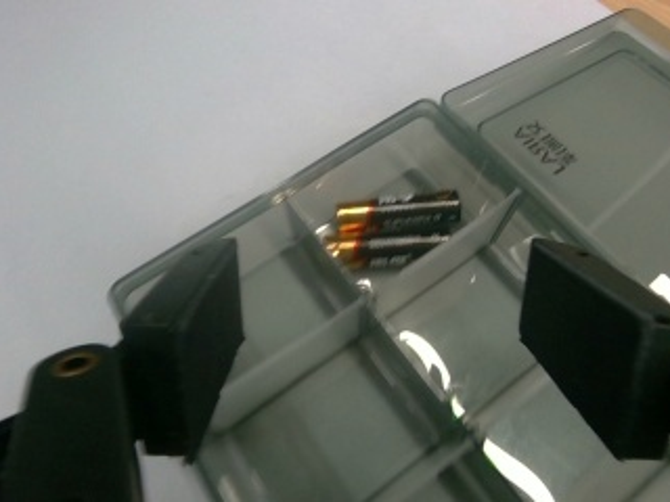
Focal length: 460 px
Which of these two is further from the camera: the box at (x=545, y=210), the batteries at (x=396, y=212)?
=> The batteries is the farther one.
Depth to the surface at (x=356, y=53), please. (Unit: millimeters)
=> 234 millimeters, roughly.
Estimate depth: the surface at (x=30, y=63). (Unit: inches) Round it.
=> 9 inches, roughly.
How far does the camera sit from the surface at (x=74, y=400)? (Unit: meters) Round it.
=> The camera is 0.06 meters from the surface at (x=74, y=400).
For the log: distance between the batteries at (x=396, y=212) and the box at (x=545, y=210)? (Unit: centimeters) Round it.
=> Roughly 5 centimeters in a straight line.
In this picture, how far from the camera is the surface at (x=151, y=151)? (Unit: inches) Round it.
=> 8 inches or so.
